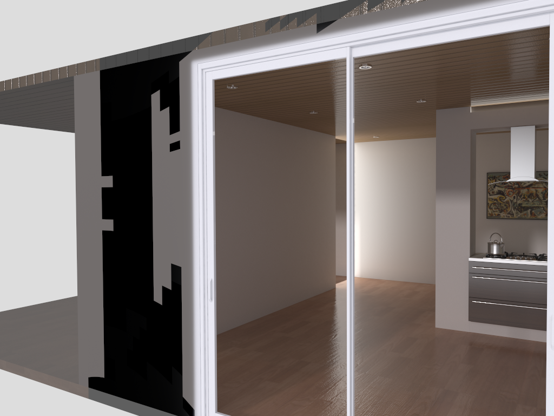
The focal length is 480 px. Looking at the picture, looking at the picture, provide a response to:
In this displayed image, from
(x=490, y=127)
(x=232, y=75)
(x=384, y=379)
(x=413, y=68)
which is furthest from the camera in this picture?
(x=490, y=127)

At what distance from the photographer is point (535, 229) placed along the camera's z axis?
798cm

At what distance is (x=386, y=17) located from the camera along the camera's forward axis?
106 inches

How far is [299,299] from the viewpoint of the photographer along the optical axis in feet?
24.5

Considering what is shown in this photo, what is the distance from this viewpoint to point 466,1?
8.12ft

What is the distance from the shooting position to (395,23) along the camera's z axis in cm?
267

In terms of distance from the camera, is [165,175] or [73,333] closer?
[165,175]

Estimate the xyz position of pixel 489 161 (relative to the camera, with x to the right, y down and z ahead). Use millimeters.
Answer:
(3693, -812, 8322)

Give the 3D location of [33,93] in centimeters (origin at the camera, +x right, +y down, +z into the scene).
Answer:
(-246, -116, 486)

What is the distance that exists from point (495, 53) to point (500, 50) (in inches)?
3.1

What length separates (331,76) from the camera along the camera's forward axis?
423 cm

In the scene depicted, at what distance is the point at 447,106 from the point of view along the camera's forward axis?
226 inches

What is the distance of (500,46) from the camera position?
3388 millimetres

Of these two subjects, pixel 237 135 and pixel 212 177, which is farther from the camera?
pixel 237 135

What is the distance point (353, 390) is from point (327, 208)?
547 centimetres

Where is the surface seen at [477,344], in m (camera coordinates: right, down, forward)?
(2.22, 1.51, 5.29)

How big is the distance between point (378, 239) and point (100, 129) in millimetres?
6548

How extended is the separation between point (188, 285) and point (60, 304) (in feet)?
15.6

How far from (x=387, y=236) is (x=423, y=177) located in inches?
52.0

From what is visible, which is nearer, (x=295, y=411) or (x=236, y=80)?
(x=295, y=411)

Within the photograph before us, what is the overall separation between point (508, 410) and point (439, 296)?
2.34 meters

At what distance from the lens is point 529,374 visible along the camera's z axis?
441cm

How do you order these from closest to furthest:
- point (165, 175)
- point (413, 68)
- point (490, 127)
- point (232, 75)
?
point (232, 75) → point (165, 175) → point (413, 68) → point (490, 127)
